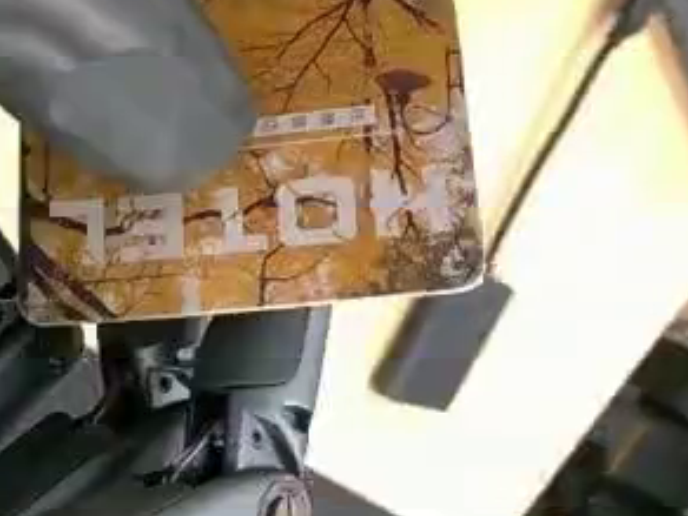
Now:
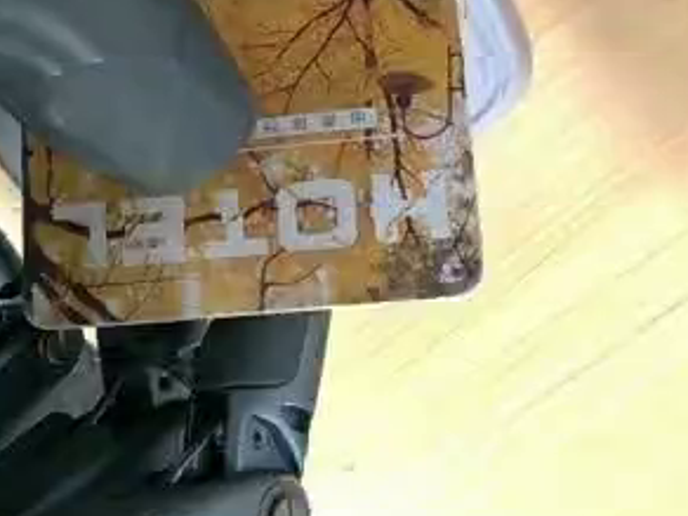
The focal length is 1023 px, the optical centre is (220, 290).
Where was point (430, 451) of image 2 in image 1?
hidden
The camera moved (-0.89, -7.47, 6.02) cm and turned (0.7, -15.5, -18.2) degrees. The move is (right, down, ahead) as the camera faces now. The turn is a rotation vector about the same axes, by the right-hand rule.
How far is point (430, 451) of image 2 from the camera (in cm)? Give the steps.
Match in image 1: hidden, so can't triangulate
Estimated depth: about 28.1 cm
